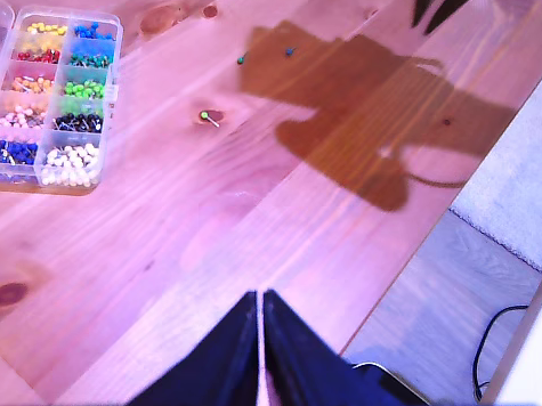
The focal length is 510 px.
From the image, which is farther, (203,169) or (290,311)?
(203,169)

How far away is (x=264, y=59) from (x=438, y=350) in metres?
0.962

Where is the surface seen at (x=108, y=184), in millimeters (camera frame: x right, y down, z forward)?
(-92, -11, 288)

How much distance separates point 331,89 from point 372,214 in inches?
4.03

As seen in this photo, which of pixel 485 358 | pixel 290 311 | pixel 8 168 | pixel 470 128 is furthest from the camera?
pixel 485 358

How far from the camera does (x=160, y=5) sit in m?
0.376

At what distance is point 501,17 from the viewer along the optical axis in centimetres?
44.9

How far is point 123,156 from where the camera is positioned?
0.300 meters

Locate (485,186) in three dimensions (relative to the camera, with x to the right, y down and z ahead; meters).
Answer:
(0.572, -0.045, 1.418)

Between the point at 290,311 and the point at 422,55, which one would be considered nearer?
the point at 290,311

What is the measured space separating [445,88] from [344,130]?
0.097 meters

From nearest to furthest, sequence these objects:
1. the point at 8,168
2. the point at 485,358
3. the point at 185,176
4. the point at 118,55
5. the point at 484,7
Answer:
the point at 8,168 → the point at 185,176 → the point at 118,55 → the point at 484,7 → the point at 485,358

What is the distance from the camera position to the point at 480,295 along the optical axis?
1243mm

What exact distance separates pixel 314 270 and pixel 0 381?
0.161 meters

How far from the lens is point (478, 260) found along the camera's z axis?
1296 millimetres

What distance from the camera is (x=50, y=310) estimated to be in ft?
0.804

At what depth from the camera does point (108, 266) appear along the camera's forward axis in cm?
26.2

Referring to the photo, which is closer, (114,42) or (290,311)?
(290,311)

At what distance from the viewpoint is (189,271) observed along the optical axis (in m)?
0.270

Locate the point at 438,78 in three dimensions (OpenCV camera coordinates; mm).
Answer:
(124, -93, 391)

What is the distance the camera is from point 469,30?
1.414 feet

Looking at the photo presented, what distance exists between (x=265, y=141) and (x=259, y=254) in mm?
80

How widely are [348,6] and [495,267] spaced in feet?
3.440
